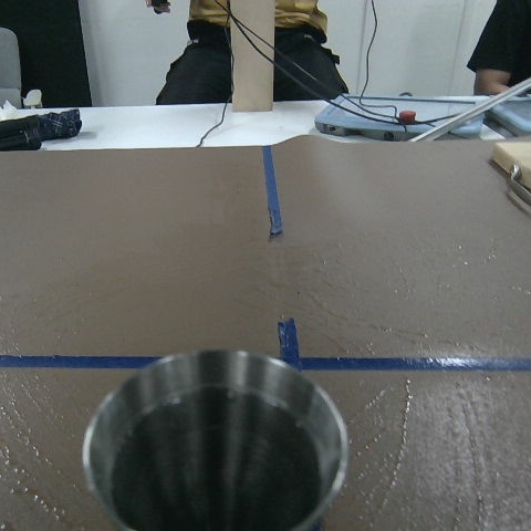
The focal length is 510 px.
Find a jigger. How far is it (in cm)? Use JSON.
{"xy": [216, 439], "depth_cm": 11.7}
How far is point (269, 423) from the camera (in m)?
0.113
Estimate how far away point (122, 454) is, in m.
0.106
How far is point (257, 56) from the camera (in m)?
1.131
